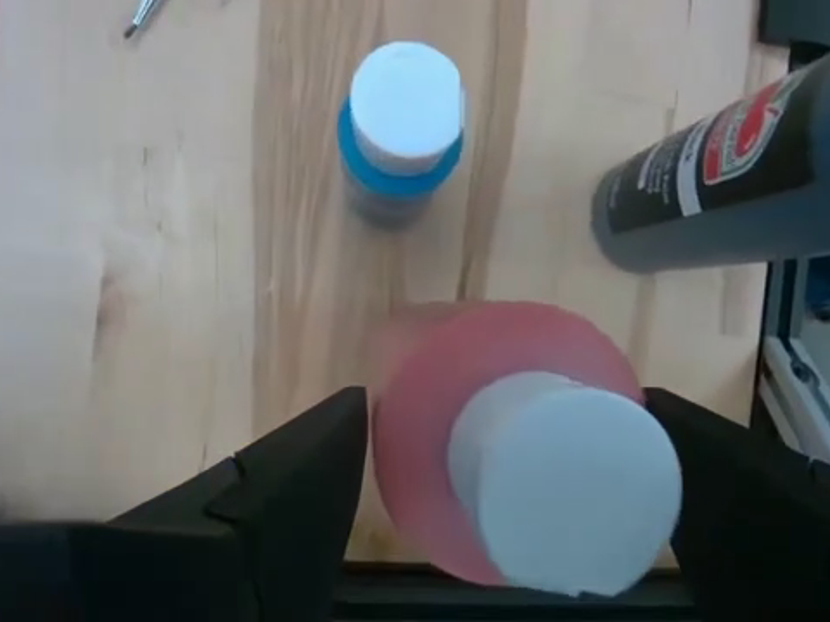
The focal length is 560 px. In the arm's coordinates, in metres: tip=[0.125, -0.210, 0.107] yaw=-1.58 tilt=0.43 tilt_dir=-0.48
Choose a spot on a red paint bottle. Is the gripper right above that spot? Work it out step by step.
Red paint bottle: pixel (422, 415)
Going straight down, the gripper lands at: (513, 414)
Gap right in the image ≈ -0.020 m
Gap up in the image ≈ 0.003 m
Image right, in the arm's axes = (cos(yaw), sin(yaw)) = (cos(-1.58), sin(-1.58)) = (-0.009, -1.000)
Image up, in the arm's axes = (-sin(yaw), cos(yaw)) = (1.000, -0.009)
Move = gap right * image right + gap up * image up = -0.020 * (-0.009, -1.000) + 0.003 * (1.000, -0.009) = (0.003, 0.020) m
New position = tip + move = (0.125, -0.210) + (0.003, 0.020) = (0.128, -0.190) m
Distance to move = sqrt(0.003^2 + 0.020^2) = 0.02022 m
Lined up (within 0.02 m)? 0.02022 >= 0.02, so no
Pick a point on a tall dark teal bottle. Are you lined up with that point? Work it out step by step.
Tall dark teal bottle: pixel (787, 156)
Going straight down, the gripper lands at: (513, 414)
Gap right in the image ≈ 0.068 m
Gap up in the image ≈ 0.057 m
Image right, in the arm's axes = (cos(yaw), sin(yaw)) = (cos(-1.58), sin(-1.58)) = (-0.009, -1.000)
Image up, in the arm's axes = (-sin(yaw), cos(yaw)) = (1.000, -0.009)
Move = gap right * image right + gap up * image up = 0.068 * (-0.009, -1.000) + 0.057 * (1.000, -0.009) = (0.056, -0.069) m
New position = tip + move = (0.125, -0.210) + (0.056, -0.069) = (0.181, -0.279) m
Distance to move = sqrt(0.056^2 + (-0.069)^2) = 0.089 m
Lined up (within 0.02 m)? 0.089 >= 0.02, so no
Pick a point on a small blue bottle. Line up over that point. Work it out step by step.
Small blue bottle: pixel (403, 128)
Going straight down, the gripper lands at: (513, 414)
Gap right in the image ≈ -0.020 m
Gap up in the image ≈ 0.062 m
Image right, in the arm's axes = (cos(yaw), sin(yaw)) = (cos(-1.58), sin(-1.58)) = (-0.009, -1.000)
Image up, in the arm's axes = (-sin(yaw), cos(yaw)) = (1.000, -0.009)
Move = gap right * image right + gap up * image up = -0.020 * (-0.009, -1.000) + 0.062 * (1.000, -0.009) = (0.062, 0.019) m
New position = tip + move = (0.125, -0.210) + (0.062, 0.019) = (0.187, -0.191) m
Distance to move = sqrt(0.062^2 + 0.019^2) = 0.065 m
Already lined up (within 0.02 m)? 0.065 >= 0.02, so no
